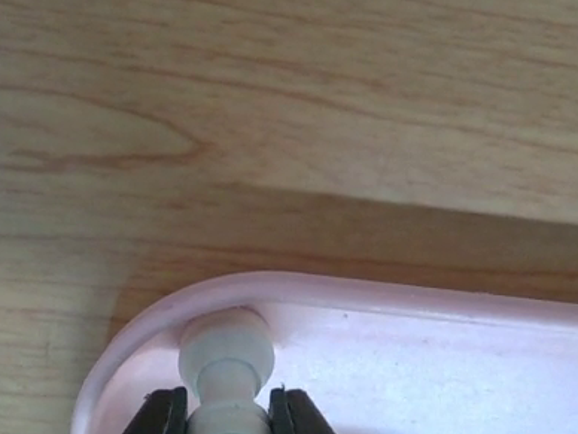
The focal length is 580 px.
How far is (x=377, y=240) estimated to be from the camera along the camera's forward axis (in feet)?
0.345

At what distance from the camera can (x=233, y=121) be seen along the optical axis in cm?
9.5

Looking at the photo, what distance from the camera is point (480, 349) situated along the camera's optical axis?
113mm

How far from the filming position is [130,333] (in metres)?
0.095

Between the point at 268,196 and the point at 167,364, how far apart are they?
0.035m

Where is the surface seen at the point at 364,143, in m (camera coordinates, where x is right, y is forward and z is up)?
(0.012, 0.098, 0.012)

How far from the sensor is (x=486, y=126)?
100 mm

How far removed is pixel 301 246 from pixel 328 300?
1.1 centimetres

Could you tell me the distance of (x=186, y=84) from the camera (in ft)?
0.300

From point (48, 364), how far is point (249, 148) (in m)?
0.057

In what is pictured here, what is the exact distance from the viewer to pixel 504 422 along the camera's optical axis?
12.1cm

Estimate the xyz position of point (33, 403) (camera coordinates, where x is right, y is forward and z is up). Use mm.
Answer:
(-51, 111, -37)

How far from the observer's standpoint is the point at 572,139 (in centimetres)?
10.2

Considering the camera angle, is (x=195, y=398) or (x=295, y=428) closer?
(x=295, y=428)

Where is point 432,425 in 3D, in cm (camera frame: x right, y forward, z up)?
(2.8, 11.9, -4.1)

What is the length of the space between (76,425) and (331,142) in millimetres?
64

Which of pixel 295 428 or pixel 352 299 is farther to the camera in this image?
pixel 352 299

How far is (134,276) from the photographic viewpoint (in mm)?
103

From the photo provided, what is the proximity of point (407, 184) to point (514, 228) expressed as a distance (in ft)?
0.071

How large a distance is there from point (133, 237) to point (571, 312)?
0.076 m
